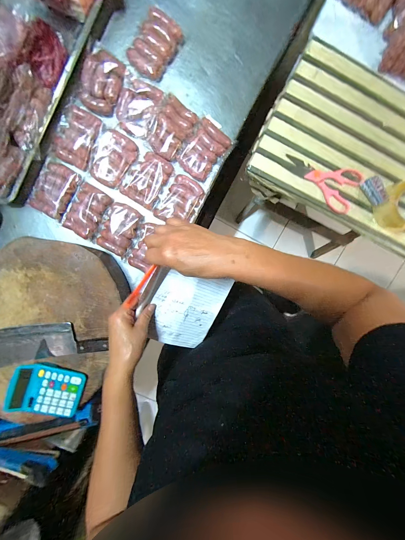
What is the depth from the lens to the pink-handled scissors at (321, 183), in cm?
52.5
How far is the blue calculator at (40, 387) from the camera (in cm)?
51.3
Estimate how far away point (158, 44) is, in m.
0.50
